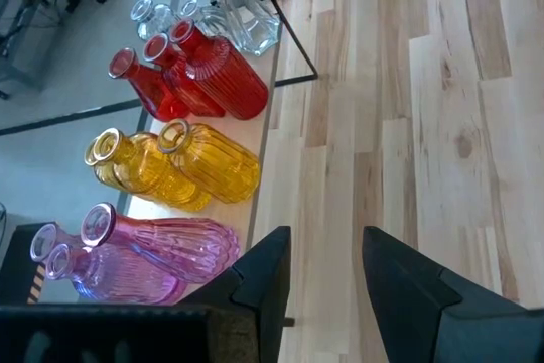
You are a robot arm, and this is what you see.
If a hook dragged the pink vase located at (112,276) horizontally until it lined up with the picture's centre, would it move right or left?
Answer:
Right.
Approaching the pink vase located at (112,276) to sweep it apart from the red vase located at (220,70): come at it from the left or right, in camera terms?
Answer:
Right.
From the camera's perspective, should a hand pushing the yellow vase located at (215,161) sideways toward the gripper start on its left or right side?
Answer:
Left.
